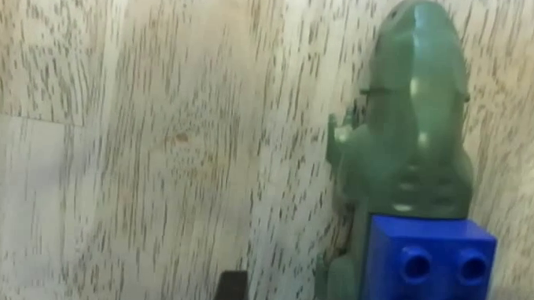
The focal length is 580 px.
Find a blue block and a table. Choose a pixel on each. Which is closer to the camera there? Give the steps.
Blue block: at (430, 280), depth ≈ 16.5 cm
Table: at (145, 170), depth ≈ 22.0 cm
Depths: 16.5 < 22.0
Closer: blue block
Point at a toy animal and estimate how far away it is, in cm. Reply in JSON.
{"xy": [412, 141], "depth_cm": 17.3}
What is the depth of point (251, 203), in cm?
22.7
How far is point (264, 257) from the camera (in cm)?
23.3
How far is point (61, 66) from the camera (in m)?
0.21
